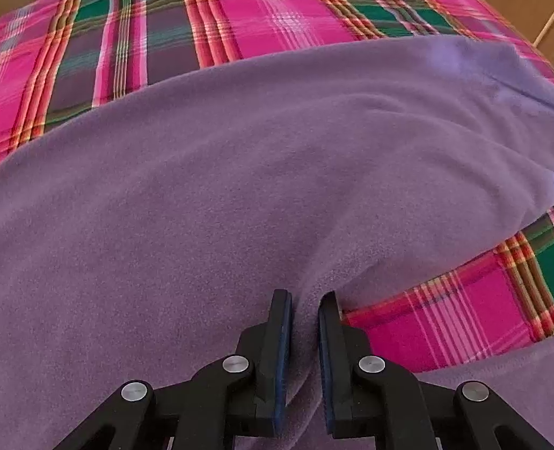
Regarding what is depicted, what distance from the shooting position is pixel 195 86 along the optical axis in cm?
17.4

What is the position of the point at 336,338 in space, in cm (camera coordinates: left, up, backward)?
(-1.7, -3.3, -9.1)

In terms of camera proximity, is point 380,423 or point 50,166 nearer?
point 380,423

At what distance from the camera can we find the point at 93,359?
11.4 centimetres

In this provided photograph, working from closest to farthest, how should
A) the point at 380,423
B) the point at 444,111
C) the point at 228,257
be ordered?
the point at 380,423 < the point at 228,257 < the point at 444,111

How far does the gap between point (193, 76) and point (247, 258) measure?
11.3 centimetres

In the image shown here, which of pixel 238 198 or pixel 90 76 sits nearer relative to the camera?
pixel 238 198

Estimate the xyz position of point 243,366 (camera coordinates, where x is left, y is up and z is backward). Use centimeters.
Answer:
(0.9, -3.6, -7.9)

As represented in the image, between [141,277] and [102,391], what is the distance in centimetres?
5.2

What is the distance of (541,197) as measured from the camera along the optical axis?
0.16 metres

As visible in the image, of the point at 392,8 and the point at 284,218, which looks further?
the point at 392,8

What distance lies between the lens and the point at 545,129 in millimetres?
198

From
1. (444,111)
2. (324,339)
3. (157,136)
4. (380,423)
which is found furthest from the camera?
(444,111)

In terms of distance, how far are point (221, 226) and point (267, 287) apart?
0.03m

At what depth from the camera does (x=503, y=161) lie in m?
0.17

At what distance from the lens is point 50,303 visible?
12.1cm

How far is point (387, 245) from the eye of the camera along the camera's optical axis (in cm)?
13.2

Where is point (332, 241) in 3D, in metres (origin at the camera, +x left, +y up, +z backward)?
(-0.023, -0.007, -0.136)

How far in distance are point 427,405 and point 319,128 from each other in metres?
0.14

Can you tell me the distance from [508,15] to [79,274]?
1619 mm

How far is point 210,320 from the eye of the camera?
125mm

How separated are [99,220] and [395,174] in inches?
5.65

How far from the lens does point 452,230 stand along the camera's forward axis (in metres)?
0.14
